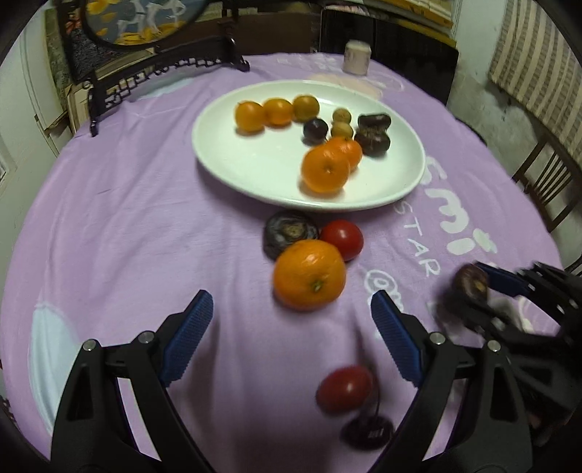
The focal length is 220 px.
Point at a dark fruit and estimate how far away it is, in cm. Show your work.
Pixel: (287, 227)
Opposite edges: (263, 242), (310, 219)
Span in the image = √((310 − 263)² + (242 − 219)²) = 52 px
True span ≈ 3.8 cm
Distance = focal length × true span / span in the image = 220 × 3.8 / 52 = 16.1 cm
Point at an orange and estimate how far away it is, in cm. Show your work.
Pixel: (310, 270)
Opposite edges: (273, 275), (345, 275)
Span in the image = 345 − 273 = 72 px
True span ≈ 4.3 cm
Distance = focal length × true span / span in the image = 220 × 4.3 / 72 = 13.1 cm
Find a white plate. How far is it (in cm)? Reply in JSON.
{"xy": [261, 165], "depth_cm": 21.4}
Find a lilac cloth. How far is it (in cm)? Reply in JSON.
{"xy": [128, 229], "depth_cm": 16.9}
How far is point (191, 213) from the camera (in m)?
0.18
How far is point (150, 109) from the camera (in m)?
0.32
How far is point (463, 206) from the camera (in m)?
0.21
